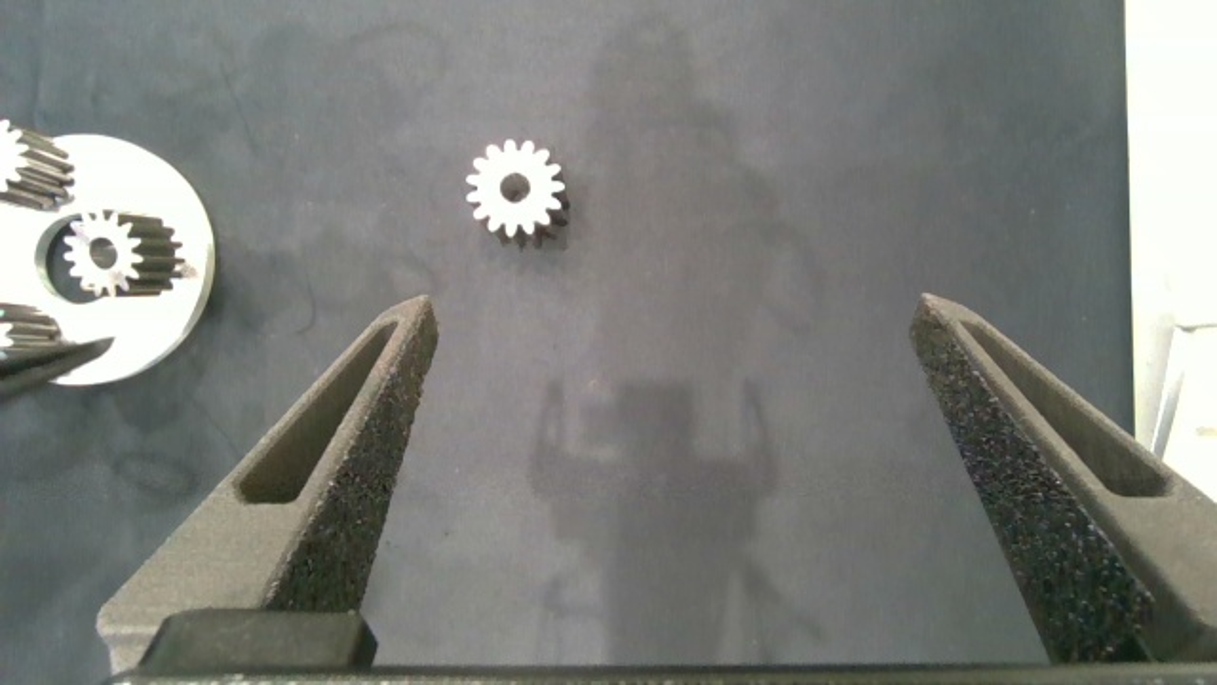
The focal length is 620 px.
Input: To move the view from the short-toothed gear @ (x=518, y=198) over to the smaller gear @ (x=120, y=254), should the frame pan right or left?
Output: left
Input: Suppose the smaller gear @ (x=120, y=254) is pushed on its right side, camera view. Does it slide toward the short-toothed gear @ (x=518, y=198)?
Output: no
